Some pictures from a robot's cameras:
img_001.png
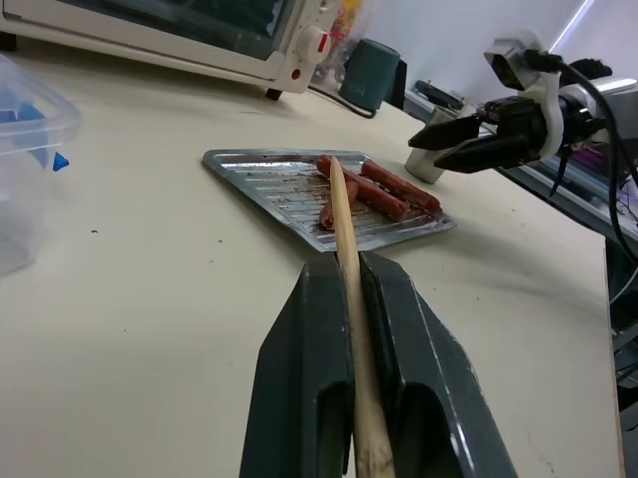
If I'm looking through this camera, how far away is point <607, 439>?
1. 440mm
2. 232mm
2

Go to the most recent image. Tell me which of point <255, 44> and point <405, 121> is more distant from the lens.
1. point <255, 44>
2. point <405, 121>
2

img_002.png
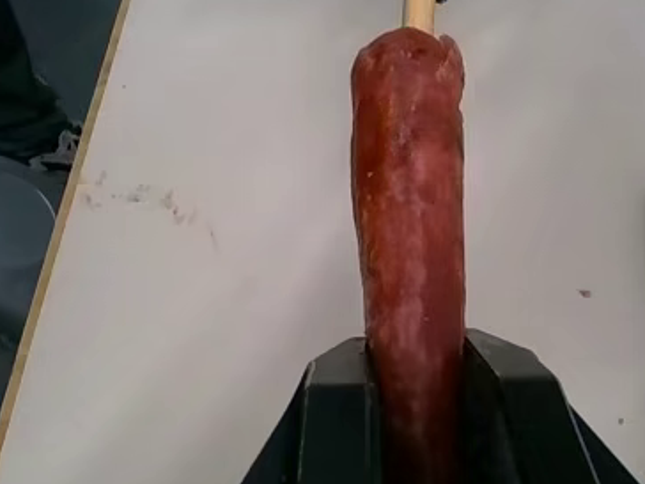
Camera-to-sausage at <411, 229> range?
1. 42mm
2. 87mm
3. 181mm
2

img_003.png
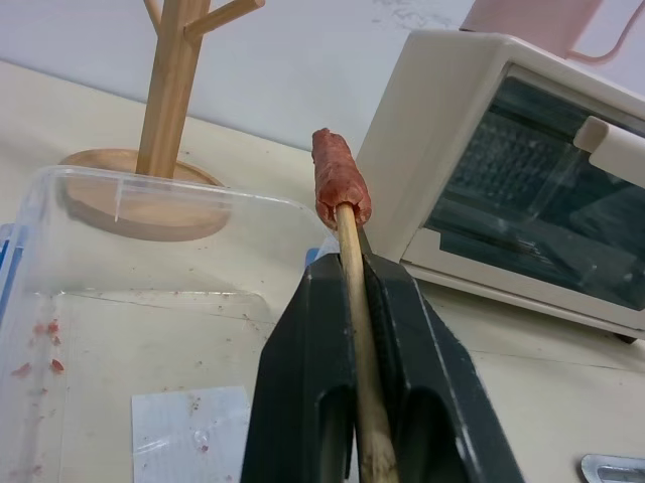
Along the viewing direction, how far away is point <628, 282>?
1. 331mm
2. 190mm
1

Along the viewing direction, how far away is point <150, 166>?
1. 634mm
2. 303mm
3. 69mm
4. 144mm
2

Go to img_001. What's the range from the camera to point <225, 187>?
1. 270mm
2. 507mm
1

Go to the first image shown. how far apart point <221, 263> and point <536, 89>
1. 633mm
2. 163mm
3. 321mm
3

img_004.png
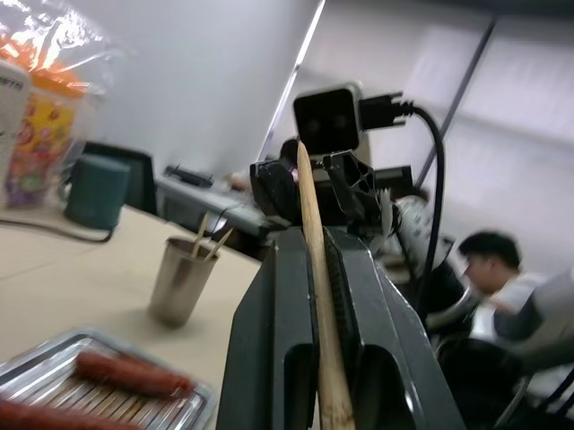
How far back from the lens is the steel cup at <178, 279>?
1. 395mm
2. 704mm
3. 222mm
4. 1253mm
1

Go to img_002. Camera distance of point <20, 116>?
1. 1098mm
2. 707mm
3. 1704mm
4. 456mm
1

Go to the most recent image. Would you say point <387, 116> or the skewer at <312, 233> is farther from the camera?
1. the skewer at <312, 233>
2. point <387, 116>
2

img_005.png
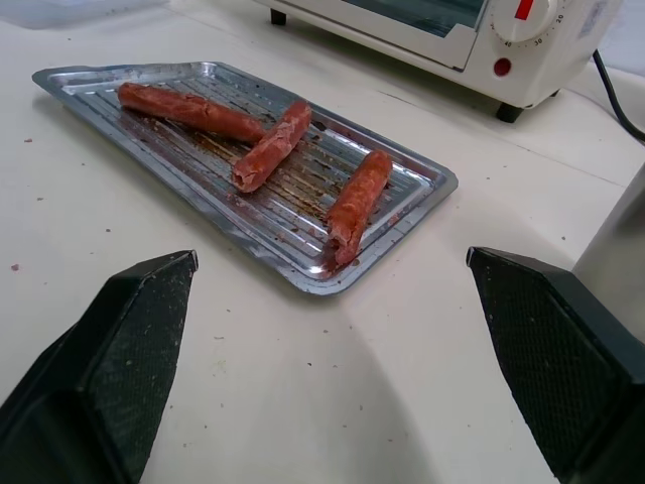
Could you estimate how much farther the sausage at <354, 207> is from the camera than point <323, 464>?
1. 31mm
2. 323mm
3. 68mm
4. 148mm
3

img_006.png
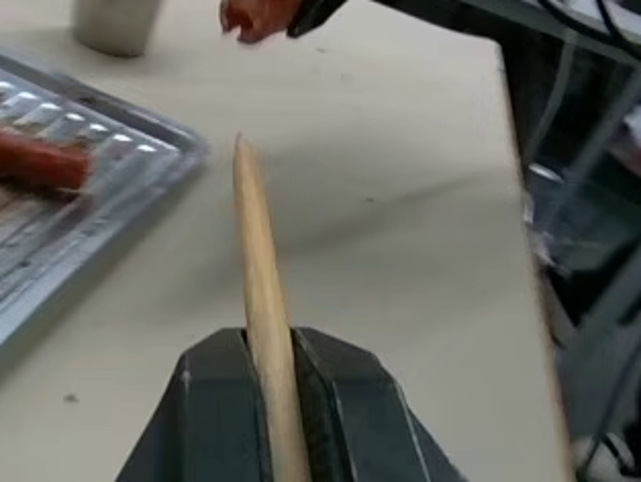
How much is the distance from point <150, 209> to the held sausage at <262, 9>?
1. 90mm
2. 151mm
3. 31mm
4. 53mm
1

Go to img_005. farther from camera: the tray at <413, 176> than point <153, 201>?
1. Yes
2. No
1

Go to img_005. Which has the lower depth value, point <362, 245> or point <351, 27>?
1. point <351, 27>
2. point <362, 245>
2

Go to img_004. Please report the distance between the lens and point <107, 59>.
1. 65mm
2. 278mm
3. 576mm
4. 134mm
3

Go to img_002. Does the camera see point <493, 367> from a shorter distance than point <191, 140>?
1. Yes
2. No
1

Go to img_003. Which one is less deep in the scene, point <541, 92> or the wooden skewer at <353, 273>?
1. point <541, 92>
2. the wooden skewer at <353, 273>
2

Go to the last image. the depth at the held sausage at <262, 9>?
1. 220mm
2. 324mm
2

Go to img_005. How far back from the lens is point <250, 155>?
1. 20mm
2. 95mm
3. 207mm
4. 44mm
3

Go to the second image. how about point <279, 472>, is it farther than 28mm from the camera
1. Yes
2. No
1

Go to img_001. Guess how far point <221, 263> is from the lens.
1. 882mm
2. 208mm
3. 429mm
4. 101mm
2

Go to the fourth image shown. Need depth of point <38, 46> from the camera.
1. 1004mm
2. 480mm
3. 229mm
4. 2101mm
2

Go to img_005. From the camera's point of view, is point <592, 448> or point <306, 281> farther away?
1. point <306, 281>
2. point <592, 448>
1

